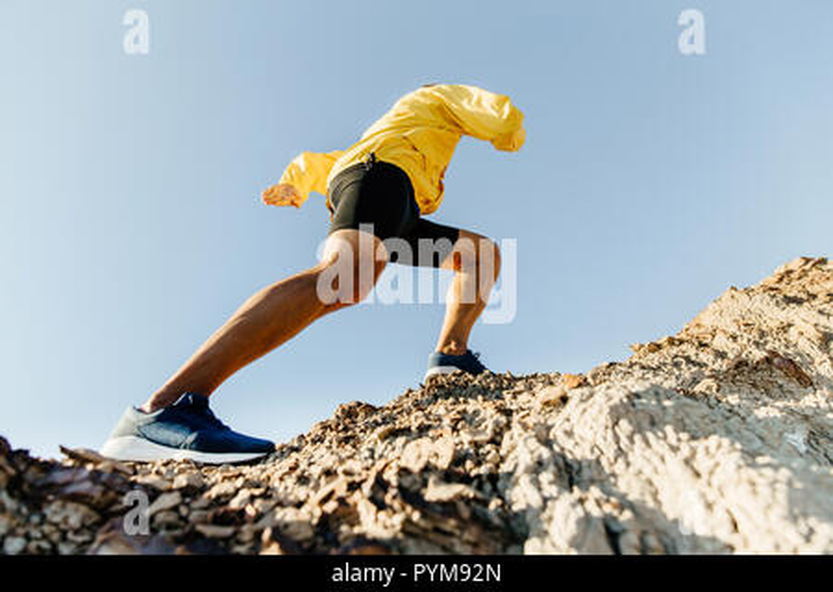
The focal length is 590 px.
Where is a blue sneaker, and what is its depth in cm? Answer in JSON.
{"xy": [180, 435], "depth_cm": 109.9}
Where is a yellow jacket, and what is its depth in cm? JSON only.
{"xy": [419, 139], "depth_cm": 156.3}
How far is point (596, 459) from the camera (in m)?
0.891
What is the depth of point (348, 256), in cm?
126.1
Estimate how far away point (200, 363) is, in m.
1.149
